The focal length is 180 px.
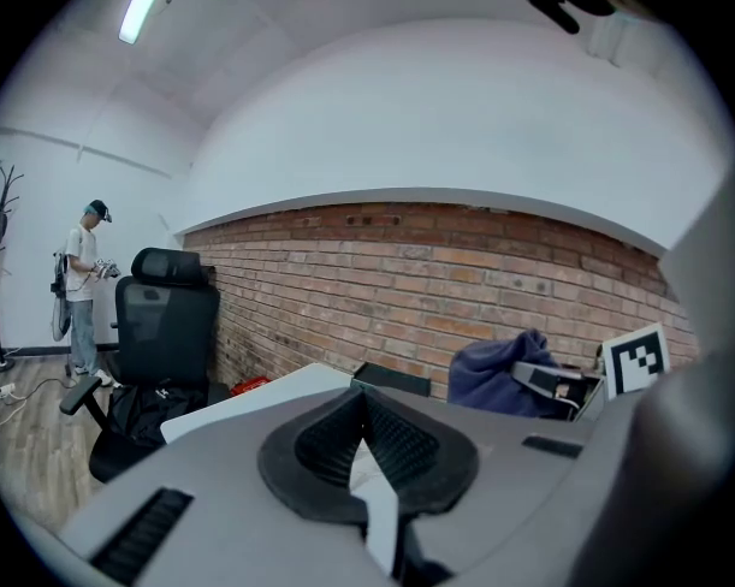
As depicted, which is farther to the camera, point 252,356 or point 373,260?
point 252,356

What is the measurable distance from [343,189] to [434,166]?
0.314 m

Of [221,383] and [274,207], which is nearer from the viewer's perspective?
[221,383]

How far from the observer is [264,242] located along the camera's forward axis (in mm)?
948

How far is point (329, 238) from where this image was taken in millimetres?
776

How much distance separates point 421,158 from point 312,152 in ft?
1.593

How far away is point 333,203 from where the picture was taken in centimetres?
72.6

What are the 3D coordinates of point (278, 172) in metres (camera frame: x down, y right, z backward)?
(-0.592, -0.428, -0.735)

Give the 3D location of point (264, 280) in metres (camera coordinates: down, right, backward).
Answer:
(-0.072, -0.576, -0.927)

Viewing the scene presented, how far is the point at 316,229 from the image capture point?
31.70 inches

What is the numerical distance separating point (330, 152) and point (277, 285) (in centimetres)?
67.6

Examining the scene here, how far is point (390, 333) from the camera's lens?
0.653 m

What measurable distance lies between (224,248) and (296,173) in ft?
3.009

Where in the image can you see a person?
(86, 290)

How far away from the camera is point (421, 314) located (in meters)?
0.616

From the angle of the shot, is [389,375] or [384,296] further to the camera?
[384,296]

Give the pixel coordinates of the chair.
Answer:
(165, 337)

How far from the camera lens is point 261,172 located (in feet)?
2.604

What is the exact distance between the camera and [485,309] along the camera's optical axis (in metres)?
0.539
